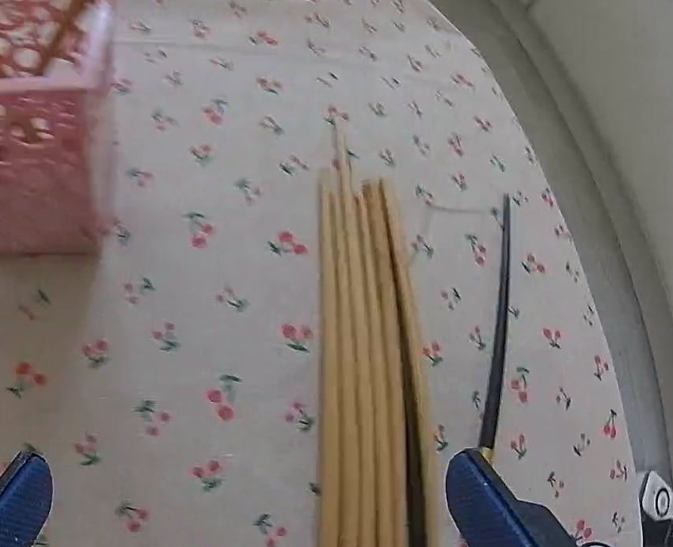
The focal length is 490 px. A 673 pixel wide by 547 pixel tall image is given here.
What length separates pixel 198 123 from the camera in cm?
24.3

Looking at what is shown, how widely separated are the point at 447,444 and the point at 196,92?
0.733ft

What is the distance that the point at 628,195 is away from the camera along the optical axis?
0.707 metres

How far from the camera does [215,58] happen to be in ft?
0.881

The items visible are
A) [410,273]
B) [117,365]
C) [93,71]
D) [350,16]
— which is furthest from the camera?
[350,16]

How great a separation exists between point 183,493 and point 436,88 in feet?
0.973

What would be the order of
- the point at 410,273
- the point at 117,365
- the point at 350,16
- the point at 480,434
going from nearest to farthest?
the point at 117,365
the point at 480,434
the point at 410,273
the point at 350,16

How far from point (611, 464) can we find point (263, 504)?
20.4cm

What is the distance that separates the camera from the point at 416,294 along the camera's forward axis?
9.40 inches

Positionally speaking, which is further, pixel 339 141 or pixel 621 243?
pixel 621 243

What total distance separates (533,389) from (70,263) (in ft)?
0.768

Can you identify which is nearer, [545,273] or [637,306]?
[545,273]

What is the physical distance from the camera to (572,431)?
23.7 cm

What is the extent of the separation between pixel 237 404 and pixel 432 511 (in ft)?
0.316

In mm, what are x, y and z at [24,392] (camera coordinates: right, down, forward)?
(-121, 45, 158)

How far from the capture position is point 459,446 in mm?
211

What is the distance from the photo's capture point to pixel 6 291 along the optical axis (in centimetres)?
17.2

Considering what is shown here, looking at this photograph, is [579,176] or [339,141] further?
[579,176]

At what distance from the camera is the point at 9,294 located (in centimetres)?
17.1

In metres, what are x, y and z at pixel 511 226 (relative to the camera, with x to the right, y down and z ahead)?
(0.107, -0.030, 0.285)

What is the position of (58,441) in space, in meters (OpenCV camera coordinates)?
(-0.104, 0.063, 0.155)

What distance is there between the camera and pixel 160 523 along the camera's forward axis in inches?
6.12

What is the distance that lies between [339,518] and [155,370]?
95 millimetres
